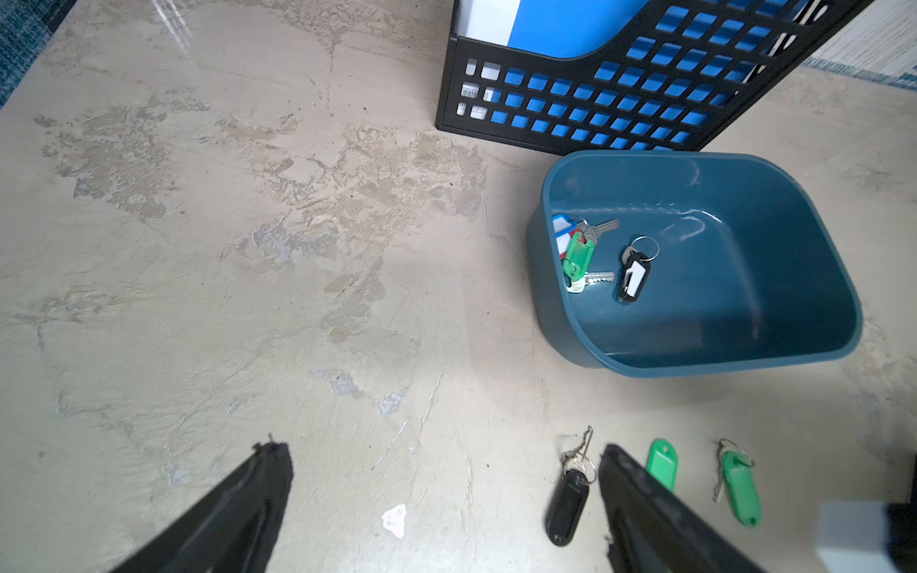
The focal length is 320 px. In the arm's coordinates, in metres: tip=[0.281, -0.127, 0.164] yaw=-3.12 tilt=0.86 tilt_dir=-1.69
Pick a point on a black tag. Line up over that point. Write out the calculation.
Black tag: pixel (635, 271)
Spot straight below the gripper: (412, 433)
Gap right in the image ≈ 0.198 m
Gap up in the image ≈ 0.125 m
Image right, in the arm's axes = (cos(yaw), sin(yaw)) = (cos(-3.12), sin(-3.12)) = (-1.000, -0.022)
Image up, in the arm's axes = (-sin(yaw), cos(yaw)) = (0.022, -1.000)
Move = gap right × image right + gap up × image up = 0.198 × (-1.000, -0.022) + 0.125 × (0.022, -1.000) = (-0.195, -0.129) m
Goal = tip + move = (0.281, -0.127) + (-0.195, -0.129) = (0.086, -0.256) m
Distance to move = √((-0.195)² + (-0.129)²) = 0.234 m
Lined up before the move (within 0.02 m)? 0.234 ≥ 0.02, so no
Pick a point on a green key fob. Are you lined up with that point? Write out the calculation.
Green key fob: pixel (737, 464)
Spot straight below the gripper: (412, 433)
Gap right in the image ≈ 0.258 m
Gap up in the image ≈ -0.024 m
Image right, in the arm's axes = (cos(yaw), sin(yaw)) = (cos(-3.12), sin(-3.12)) = (-1.000, -0.022)
Image up, in the arm's axes = (-sin(yaw), cos(yaw)) = (0.022, -1.000)
Move = gap right × image right + gap up × image up = 0.258 × (-1.000, -0.022) + (-0.024) × (0.022, -1.000) = (-0.259, 0.018) m
Goal = tip + move = (0.281, -0.127) + (-0.259, 0.018) = (0.022, -0.109) m
Distance to move = √((-0.259)² + 0.018²) = 0.260 m
Lined up (within 0.02 m)? 0.260 ≥ 0.02, so no
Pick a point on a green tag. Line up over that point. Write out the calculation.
Green tag: pixel (664, 456)
Spot straight below the gripper: (412, 433)
Gap right in the image ≈ 0.197 m
Gap up in the image ≈ -0.017 m
Image right, in the arm's axes = (cos(yaw), sin(yaw)) = (cos(-3.12), sin(-3.12)) = (-1.000, -0.022)
Image up, in the arm's axes = (-sin(yaw), cos(yaw)) = (0.022, -1.000)
Move = gap right × image right + gap up × image up = 0.197 × (-1.000, -0.022) + (-0.017) × (0.022, -1.000) = (-0.197, 0.013) m
Goal = tip + move = (0.281, -0.127) + (-0.197, 0.013) = (0.084, -0.114) m
Distance to move = √((-0.197)² + 0.013²) = 0.197 m
Lined up before the move (within 0.02 m)? 0.197 ≥ 0.02, so no
